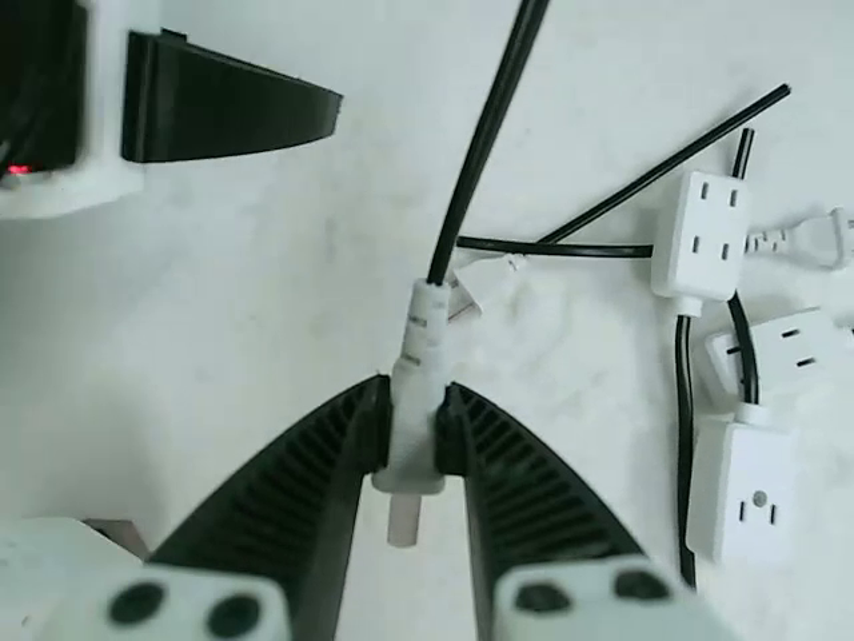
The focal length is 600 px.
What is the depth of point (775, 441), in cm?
22.0
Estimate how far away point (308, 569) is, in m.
0.08
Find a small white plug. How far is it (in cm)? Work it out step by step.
Position in the image: (478, 283)
Endpoints: (480, 261), (491, 303)
Size in the image = √((491 - 480)² + (303 - 261)²) = 43 px
True size ≈ 2.1 cm
Distance = focal length × true size / size in the image = 600 × 2.1 / 43 = 29.3 cm
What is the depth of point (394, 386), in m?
0.13
